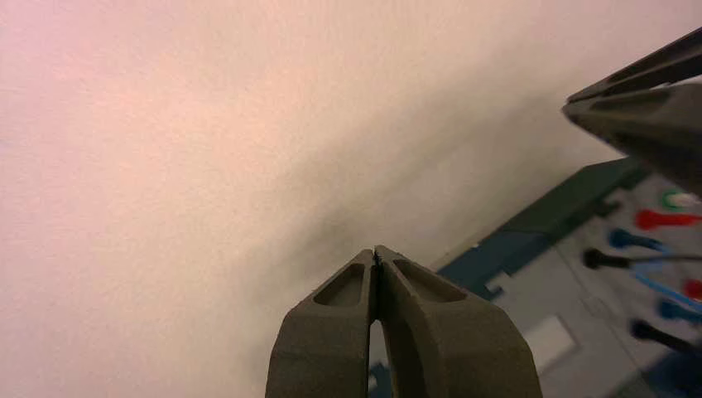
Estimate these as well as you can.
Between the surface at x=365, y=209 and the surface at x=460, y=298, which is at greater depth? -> surface at x=365, y=209
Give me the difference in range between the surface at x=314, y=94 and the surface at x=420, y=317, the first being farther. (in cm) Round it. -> 24
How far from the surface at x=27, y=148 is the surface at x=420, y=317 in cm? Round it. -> 38
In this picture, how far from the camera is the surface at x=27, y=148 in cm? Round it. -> 31
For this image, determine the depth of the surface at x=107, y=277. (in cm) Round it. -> 31
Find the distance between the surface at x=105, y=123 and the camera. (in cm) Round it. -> 31
